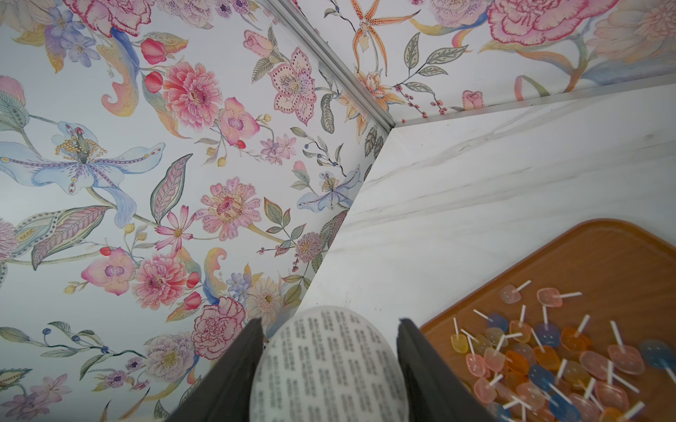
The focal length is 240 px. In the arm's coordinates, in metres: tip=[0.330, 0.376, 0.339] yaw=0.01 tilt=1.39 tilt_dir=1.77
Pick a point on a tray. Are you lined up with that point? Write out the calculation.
Tray: at (603, 262)
Where the gripper would land if lowered straight down: (331, 336)
Gap right in the image: about 0.123 m
Gap up in the image: about 0.124 m
Image right, in the arm's axes = (cos(yaw), sin(yaw)) = (cos(0.01), sin(0.01)) = (1.000, 0.010)
Image up, in the arm's axes = (-sin(yaw), cos(yaw)) = (-0.010, 1.000)
Move = gap right * image right + gap up * image up = 0.123 * (1.000, 0.010) + 0.124 * (-0.010, 1.000) = (0.122, 0.125) m
New position = tip + move = (0.330, 0.376) + (0.122, 0.125) = (0.452, 0.501) m
Distance to move = sqrt(0.122^2 + 0.125^2) = 0.175 m
Lined up (within 0.02 m)? 0.175 >= 0.02, so no
